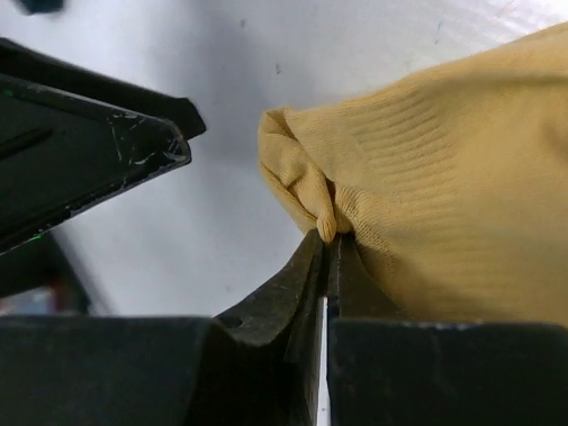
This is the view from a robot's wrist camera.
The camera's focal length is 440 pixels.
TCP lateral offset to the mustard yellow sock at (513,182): 4 cm right
